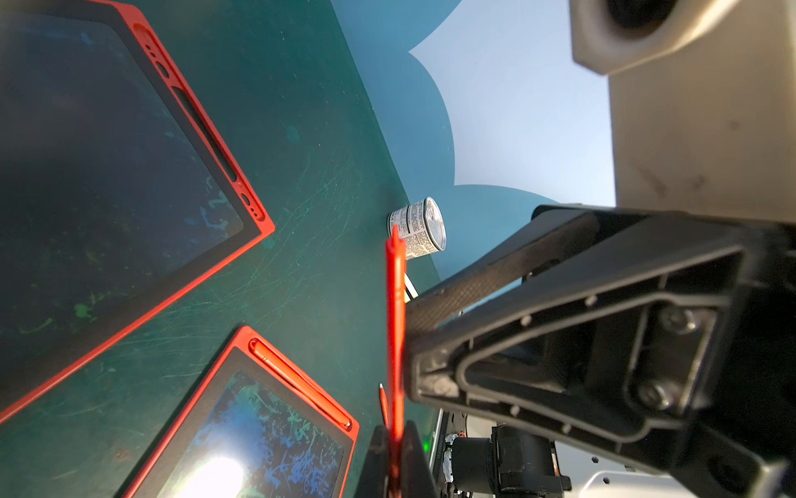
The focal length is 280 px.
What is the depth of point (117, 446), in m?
0.12
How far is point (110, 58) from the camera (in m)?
0.15
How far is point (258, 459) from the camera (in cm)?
17.3
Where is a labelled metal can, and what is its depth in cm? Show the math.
Pixel: (418, 218)
Endpoints: (409, 205), (422, 254)
Size in the image = √((422 − 409)² + (254 − 205)²) = 51 px
True size ≈ 6.6 cm
Distance = focal length × true size / size in the image = 280 × 6.6 / 51 = 36.2 cm
